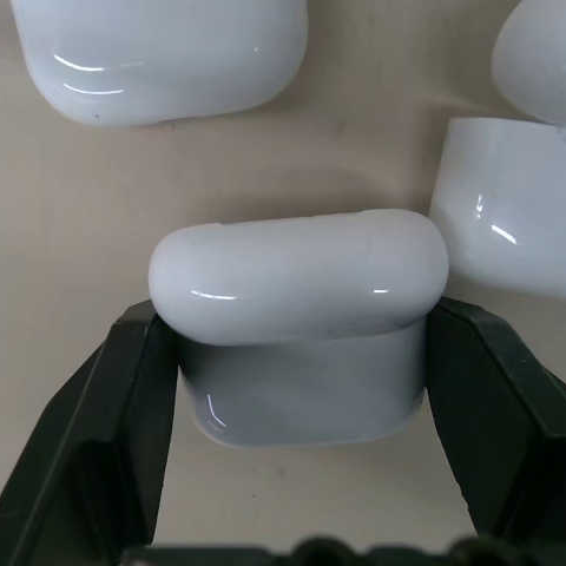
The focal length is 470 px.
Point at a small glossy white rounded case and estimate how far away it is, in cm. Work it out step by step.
Pixel: (109, 61)
Edge pixels: (27, 63), (300, 63)
Size in pixels = 300 − 27 = 273 px
Physical size ≈ 4.0 cm
Distance from the camera = focal length × physical size ÷ size in pixels = 470 × 4.0 ÷ 273 = 6.9 cm
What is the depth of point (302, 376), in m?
0.086
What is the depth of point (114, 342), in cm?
7.6
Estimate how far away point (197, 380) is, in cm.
8.9
